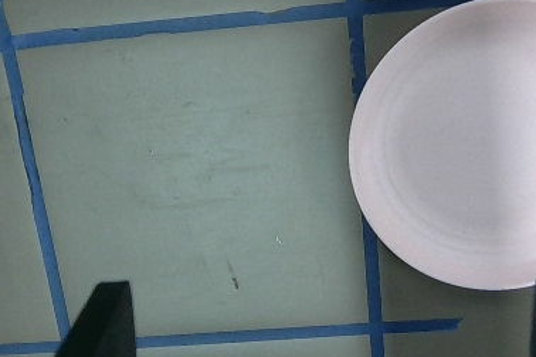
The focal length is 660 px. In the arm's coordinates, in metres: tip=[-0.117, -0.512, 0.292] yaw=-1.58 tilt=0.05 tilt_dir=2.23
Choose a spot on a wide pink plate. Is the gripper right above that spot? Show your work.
Wide pink plate: pixel (504, 146)
Spot straight below the gripper: (327, 89)
Offset right in the picture ~ 0.119 m
Offset up in the picture ~ -0.040 m
Picture right, in the arm's axes = (cos(yaw), sin(yaw)) = (cos(-1.58), sin(-1.58)) = (-0.009, -1.000)
Picture up, in the arm's axes = (-sin(yaw), cos(yaw)) = (1.000, -0.009)
Move = offset right * picture right + offset up * picture up = 0.119 * (-0.009, -1.000) + (-0.040) * (1.000, -0.009) = (-0.041, -0.119) m
Target = tip + move = (-0.117, -0.512) + (-0.041, -0.119) = (-0.158, -0.631) m
Distance to move = sqrt((-0.041)**2 + (-0.119)**2) = 0.126 m
Lined up (within 0.02 m)? 0.126 >= 0.02, so no
